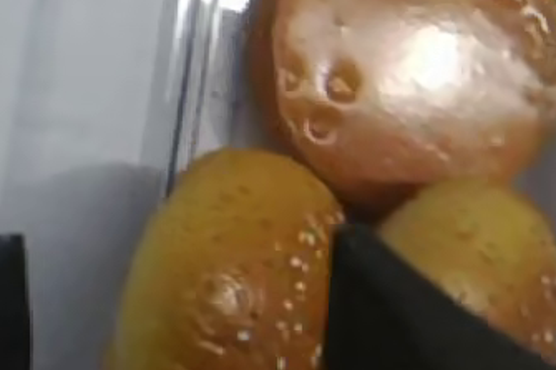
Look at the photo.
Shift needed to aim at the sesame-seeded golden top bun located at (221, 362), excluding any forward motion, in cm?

right by 0.9, then down by 2.9

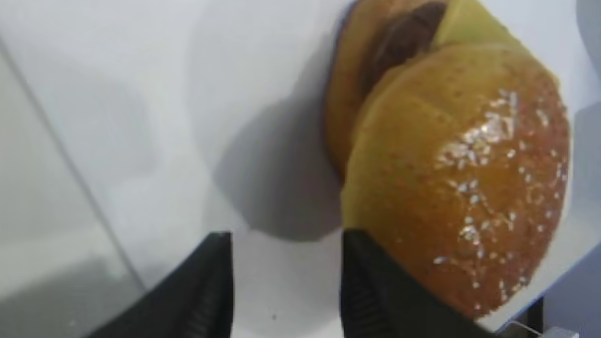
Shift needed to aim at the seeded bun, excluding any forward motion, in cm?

right by 4.8, then up by 2.6

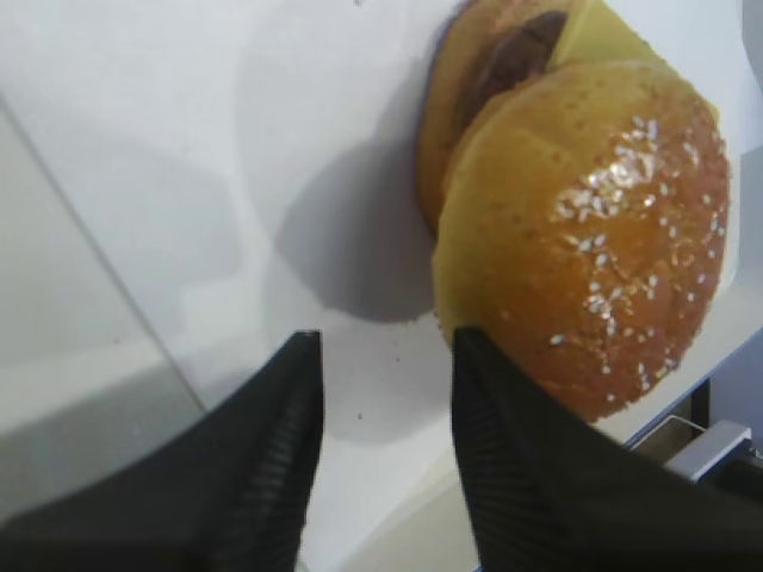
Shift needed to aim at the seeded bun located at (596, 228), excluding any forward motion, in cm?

right by 4.2, then up by 3.3

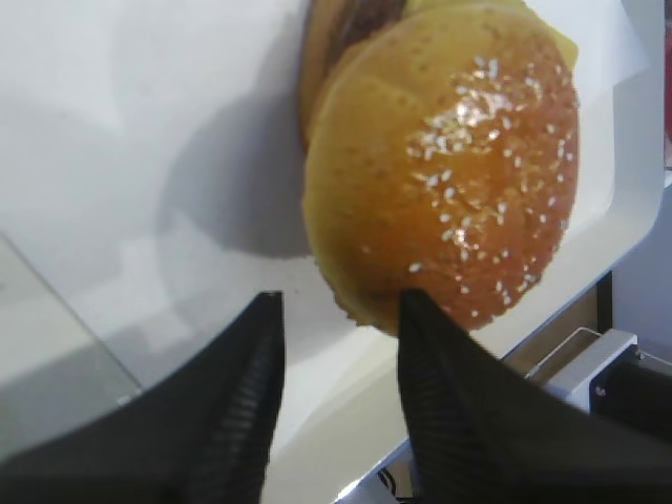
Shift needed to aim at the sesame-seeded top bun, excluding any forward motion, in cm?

right by 2.4, then up by 4.3

